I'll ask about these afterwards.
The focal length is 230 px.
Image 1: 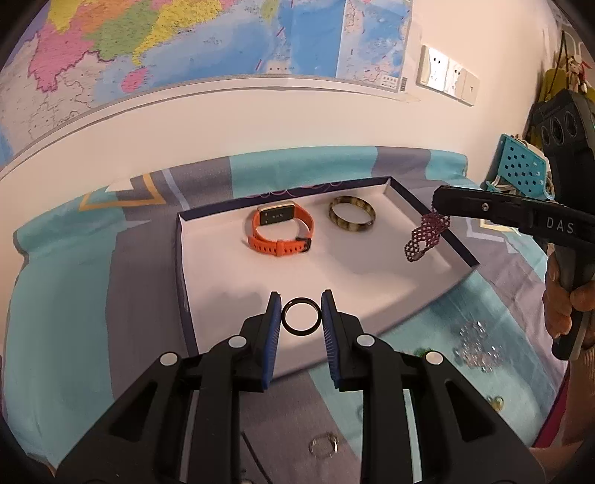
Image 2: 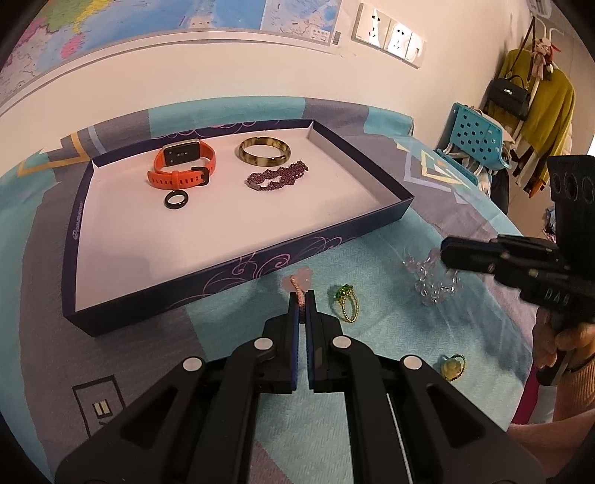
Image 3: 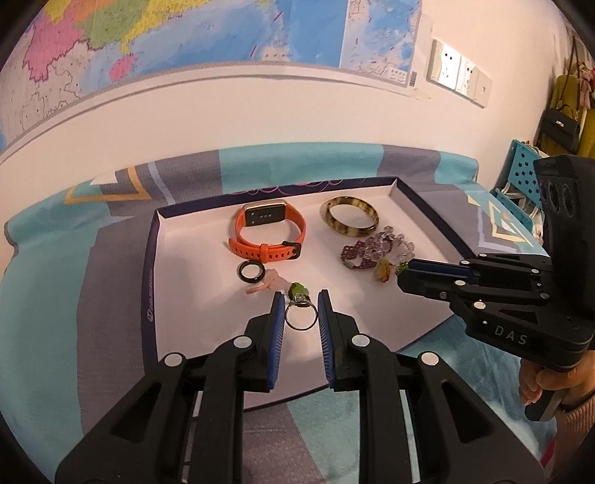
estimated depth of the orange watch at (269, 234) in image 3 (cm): 22.1
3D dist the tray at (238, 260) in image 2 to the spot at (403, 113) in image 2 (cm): 62.1
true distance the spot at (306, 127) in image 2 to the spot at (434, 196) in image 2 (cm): 21.1
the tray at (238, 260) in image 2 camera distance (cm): 12.1
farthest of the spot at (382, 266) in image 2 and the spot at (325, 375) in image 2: spot at (382, 266) in image 2
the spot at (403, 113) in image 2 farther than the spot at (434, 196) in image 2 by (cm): 22.8
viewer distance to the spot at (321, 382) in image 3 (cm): 13.0
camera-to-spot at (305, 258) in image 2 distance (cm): 16.6
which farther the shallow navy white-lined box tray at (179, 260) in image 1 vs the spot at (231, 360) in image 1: shallow navy white-lined box tray at (179, 260) in image 1
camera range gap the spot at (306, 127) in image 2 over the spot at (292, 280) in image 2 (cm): 16.6
